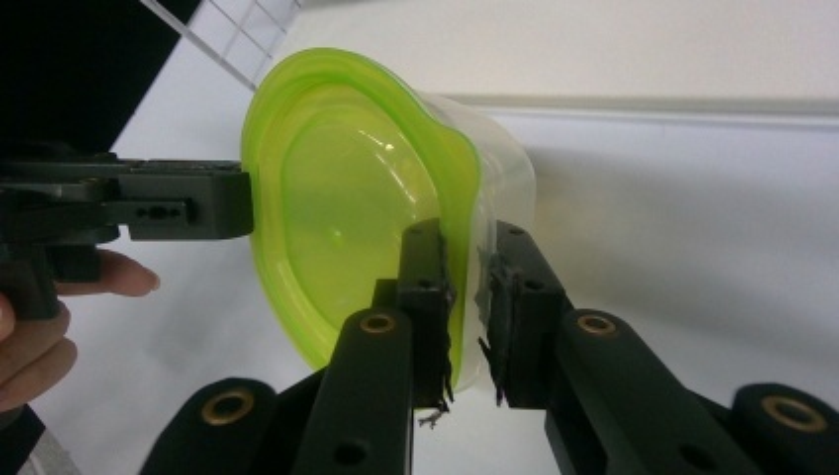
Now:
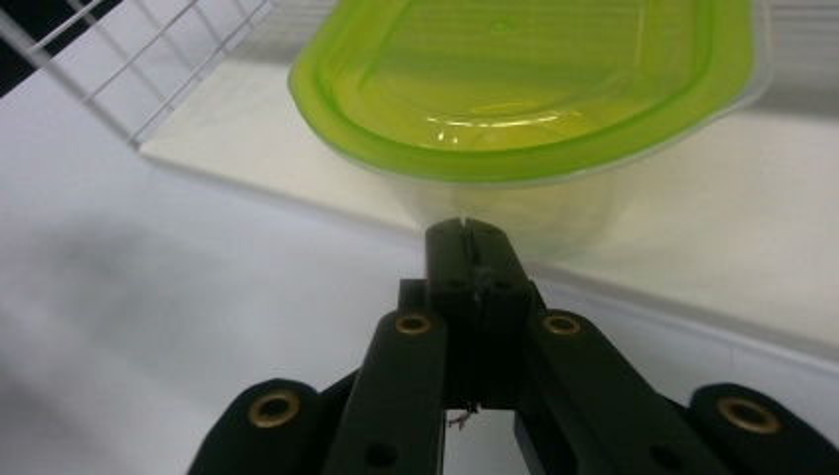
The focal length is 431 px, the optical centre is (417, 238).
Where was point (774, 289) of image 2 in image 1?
[685, 75]
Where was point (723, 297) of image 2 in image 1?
[649, 88]
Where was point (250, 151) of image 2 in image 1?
hidden
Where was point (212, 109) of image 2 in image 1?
[303, 47]
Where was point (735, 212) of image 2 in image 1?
[667, 29]
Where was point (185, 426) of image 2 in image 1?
hidden
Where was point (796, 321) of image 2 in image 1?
[695, 92]
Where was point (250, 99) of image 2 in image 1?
[327, 33]
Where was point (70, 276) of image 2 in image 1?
hidden
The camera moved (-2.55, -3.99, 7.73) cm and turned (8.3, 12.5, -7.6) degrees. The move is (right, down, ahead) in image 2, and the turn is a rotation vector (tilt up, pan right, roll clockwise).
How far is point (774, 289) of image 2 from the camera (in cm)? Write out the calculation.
Match in image 1: (685, 75)
Lens distortion: small
With the camera's turn undone = (685, 75) rotated by (-8.3, -12.5, 7.6) degrees = (574, 181)
Shift in x = 574 − 774 = -200 px
Pixels from centre = 574 − 417 = 157 px
Depth = (focal length × move right − pixels from centre × move ahead) ÷ shift = (431 × (-2.55) − 157 × 7.73) ÷ (-200) = (-1099.05 − 1213.61) ÷ (-200) = -2312.66 ÷ (-200) = 11.6 cm
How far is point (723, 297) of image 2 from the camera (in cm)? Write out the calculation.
Match in image 1: (649, 88)
Lens distortion: small
With the camera's turn undone = (649, 88) rotated by (-8.3, -12.5, 7.6) degrees = (545, 187)
Shift in x = 545 − 723 = -178 px
Pixels from centre = 545 − 417 = 128 px
Depth = (focal length × move right − pixels from centre × move ahead) ÷ shift = (431 × (-2.55) − 128 × 7.73) ÷ (-178) = (-1099.05 − 989.44) ÷ (-178) = -2088.49 ÷ (-178) = 11.7 cm
